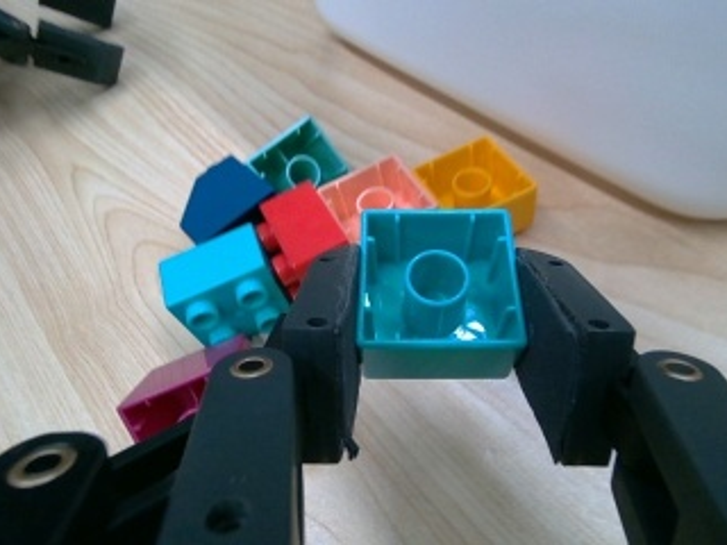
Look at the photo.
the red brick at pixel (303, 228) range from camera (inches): 6
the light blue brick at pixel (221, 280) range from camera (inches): 6
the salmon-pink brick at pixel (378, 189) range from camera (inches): 7
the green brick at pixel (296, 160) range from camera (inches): 7
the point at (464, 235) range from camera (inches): 4
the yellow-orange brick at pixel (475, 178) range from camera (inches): 7
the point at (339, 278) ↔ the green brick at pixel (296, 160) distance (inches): 4
